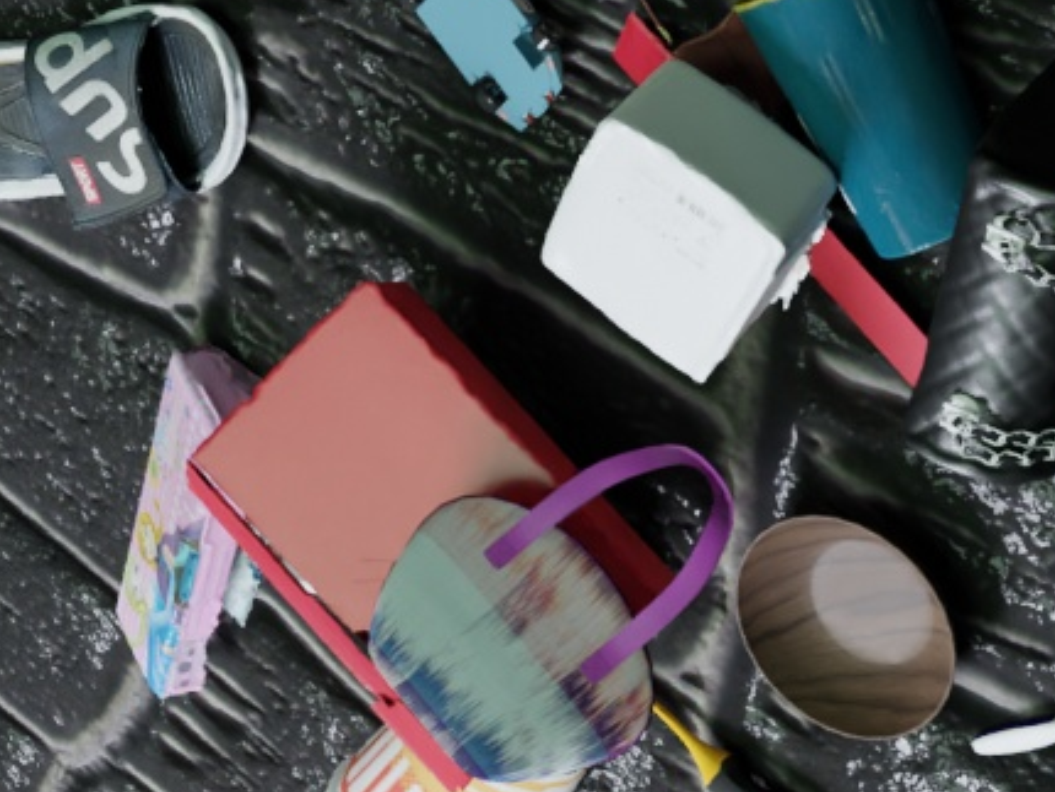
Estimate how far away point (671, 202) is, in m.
0.908
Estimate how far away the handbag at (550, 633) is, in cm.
101.7
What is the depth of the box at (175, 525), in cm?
134.3
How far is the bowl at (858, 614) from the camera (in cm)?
107.8
